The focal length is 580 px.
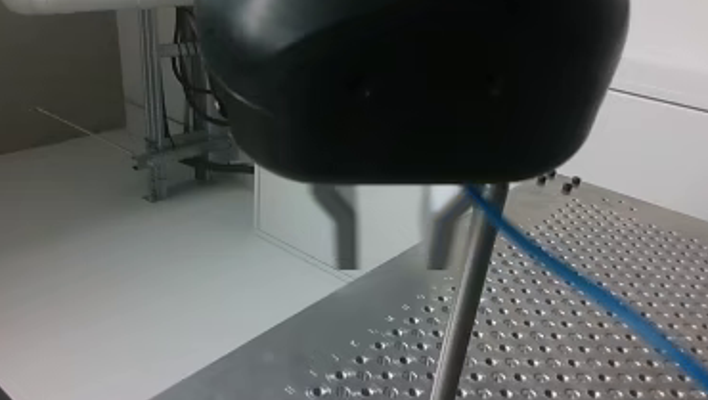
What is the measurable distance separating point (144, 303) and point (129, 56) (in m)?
1.383

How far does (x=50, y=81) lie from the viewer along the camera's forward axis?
92.14 inches

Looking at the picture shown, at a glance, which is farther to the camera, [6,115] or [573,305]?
[6,115]

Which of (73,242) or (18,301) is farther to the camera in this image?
(73,242)

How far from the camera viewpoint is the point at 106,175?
217.2 centimetres

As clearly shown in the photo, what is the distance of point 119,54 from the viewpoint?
2.524 meters

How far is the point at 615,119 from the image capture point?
1.091m

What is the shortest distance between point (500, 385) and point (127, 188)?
77.16 inches

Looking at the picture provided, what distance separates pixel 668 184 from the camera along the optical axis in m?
1.060

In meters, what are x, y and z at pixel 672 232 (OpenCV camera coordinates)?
(0.322, 0.033, 0.592)

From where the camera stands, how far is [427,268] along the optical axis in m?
0.474

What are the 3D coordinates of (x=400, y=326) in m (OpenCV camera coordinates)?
(0.032, 0.087, 0.398)

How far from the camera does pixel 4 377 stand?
1.203 m

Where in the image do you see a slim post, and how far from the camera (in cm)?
(458, 333), 26.3 cm

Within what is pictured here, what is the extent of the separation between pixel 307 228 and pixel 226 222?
0.345 m

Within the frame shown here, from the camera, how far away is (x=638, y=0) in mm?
1100

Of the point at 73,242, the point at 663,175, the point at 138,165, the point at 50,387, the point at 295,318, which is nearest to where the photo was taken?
the point at 295,318

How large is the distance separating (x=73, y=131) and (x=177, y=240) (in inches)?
40.32
